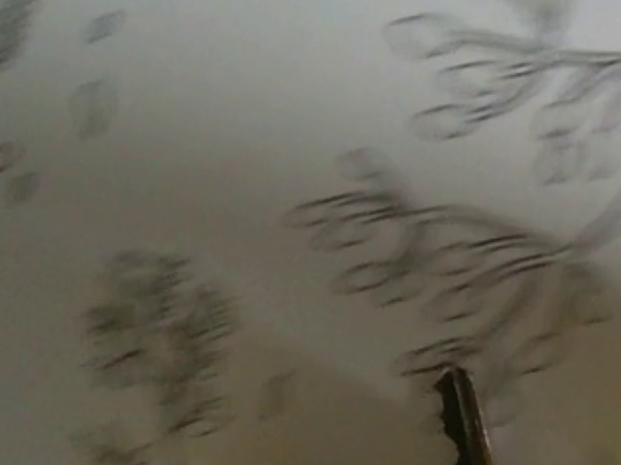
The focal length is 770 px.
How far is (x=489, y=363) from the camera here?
3.39 inches

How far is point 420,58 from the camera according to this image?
8.2cm

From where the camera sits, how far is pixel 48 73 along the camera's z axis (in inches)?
3.52

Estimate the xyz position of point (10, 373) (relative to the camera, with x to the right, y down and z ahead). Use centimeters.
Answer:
(-3.5, 1.7, 9.6)

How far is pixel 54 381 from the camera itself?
0.314ft

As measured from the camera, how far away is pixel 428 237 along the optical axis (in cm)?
8.5

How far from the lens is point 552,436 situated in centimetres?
8.6

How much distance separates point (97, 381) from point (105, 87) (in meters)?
0.034

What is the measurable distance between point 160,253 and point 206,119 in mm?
16

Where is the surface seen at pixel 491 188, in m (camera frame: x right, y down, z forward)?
(0.020, -0.005, 0.083)

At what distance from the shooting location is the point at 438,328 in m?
0.087

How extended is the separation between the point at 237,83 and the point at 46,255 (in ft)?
0.099

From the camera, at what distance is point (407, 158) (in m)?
0.084

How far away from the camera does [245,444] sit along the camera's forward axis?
93 millimetres

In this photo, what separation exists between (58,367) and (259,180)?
34 mm

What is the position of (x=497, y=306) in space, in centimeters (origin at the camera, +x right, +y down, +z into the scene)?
(2.1, 0.8, 8.5)

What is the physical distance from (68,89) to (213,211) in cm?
2.1
